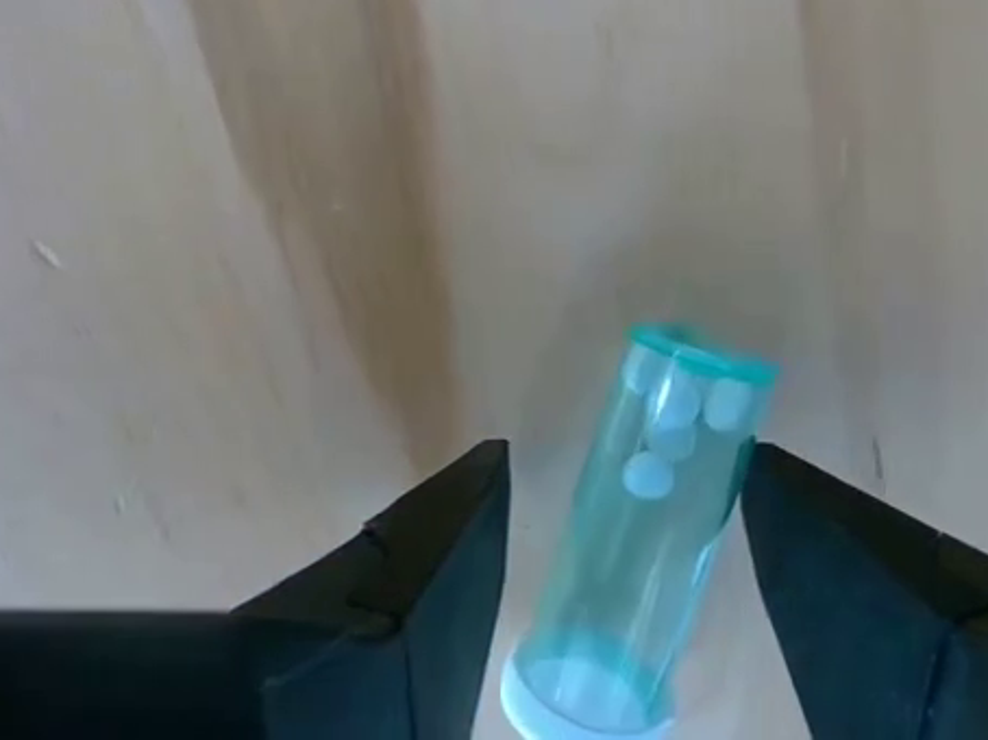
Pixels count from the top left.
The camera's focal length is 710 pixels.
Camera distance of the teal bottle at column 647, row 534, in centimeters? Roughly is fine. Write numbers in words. Ten centimetres.
